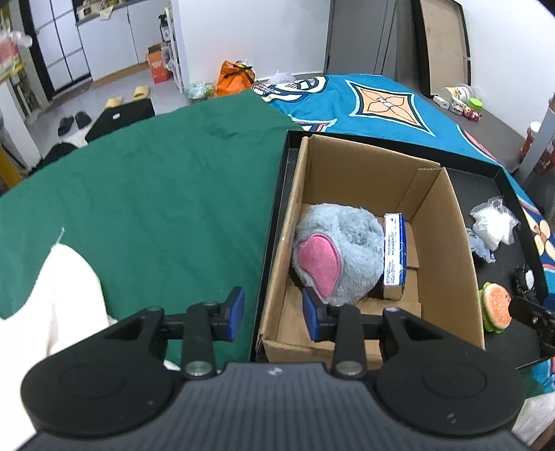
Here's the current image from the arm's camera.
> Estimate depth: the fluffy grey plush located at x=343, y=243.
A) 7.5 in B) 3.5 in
A
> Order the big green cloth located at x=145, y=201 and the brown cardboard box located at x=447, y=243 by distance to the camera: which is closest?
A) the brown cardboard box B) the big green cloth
A
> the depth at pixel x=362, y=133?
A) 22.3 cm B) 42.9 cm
B
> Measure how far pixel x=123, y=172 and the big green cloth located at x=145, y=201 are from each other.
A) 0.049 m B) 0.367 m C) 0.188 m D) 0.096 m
D
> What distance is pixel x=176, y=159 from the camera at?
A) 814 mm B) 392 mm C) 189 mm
B
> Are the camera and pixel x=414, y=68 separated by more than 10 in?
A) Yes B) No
A
